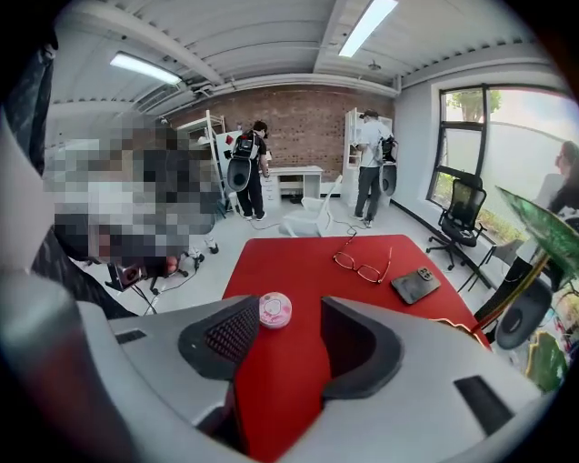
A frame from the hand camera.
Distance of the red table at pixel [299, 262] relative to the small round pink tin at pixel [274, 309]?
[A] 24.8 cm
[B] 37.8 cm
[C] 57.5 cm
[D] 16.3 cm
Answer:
D
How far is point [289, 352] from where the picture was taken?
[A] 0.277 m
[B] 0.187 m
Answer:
B
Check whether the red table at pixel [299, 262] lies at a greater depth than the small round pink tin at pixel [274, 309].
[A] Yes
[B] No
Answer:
A
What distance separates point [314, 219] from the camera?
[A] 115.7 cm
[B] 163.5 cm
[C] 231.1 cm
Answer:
A
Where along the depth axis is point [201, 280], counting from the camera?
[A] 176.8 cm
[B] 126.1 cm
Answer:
B
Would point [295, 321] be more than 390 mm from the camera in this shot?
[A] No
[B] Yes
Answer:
A
